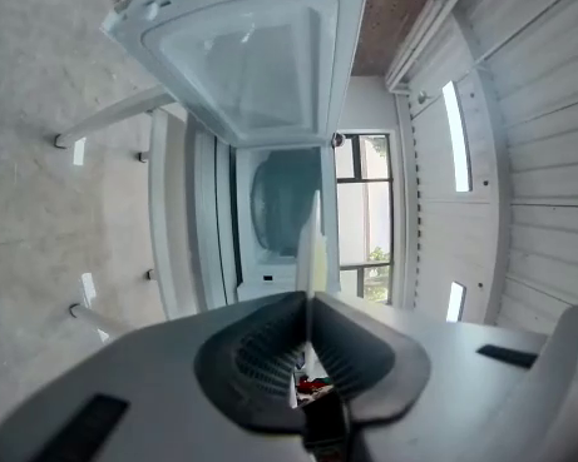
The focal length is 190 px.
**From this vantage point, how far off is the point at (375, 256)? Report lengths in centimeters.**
Its depth is about 311 cm.

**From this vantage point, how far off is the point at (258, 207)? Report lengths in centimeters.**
Its depth is about 39 cm.

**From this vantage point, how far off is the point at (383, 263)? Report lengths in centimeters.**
Its depth is about 310 cm.

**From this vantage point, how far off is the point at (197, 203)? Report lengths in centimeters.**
Its depth is about 30 cm.

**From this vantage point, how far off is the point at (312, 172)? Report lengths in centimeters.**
Its depth is about 37 cm.

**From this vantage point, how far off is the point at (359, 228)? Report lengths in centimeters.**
Its depth is about 306 cm.

